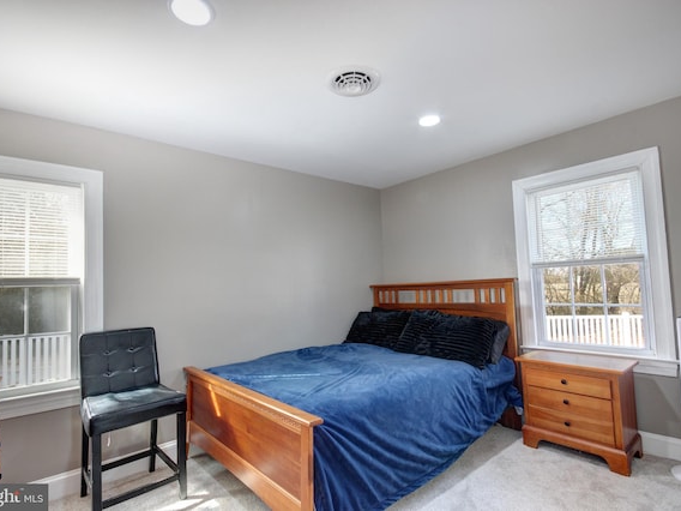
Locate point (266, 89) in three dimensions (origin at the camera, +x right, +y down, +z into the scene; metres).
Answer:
(-0.43, -0.98, 2.29)

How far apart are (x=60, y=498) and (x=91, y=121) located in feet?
7.89

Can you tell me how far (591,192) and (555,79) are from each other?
115 cm

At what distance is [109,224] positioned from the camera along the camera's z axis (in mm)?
2748

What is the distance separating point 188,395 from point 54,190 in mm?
1690

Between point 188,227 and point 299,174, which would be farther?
point 299,174

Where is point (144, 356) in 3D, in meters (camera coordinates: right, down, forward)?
(-1.32, 0.68, 2.64)

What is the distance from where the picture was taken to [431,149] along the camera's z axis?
11.0ft

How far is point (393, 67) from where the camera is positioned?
2068 mm

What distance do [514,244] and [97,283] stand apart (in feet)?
10.7

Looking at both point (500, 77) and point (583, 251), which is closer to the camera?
point (500, 77)

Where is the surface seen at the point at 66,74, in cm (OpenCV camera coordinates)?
(-145, -96, 208)

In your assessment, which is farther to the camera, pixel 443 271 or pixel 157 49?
pixel 443 271

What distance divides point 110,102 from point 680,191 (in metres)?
3.70

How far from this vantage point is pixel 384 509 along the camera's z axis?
6.69 ft

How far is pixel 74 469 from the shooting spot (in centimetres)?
250

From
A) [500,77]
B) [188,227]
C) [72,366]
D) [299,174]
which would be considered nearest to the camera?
[500,77]

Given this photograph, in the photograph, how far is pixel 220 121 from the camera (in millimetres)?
2707

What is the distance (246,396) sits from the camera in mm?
2177

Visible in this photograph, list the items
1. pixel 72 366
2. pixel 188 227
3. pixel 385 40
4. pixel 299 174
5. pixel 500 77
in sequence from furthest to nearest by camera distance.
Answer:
1. pixel 299 174
2. pixel 188 227
3. pixel 72 366
4. pixel 500 77
5. pixel 385 40

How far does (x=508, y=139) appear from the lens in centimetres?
318

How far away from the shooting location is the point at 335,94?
7.71 feet

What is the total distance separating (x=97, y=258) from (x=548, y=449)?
3.46 meters
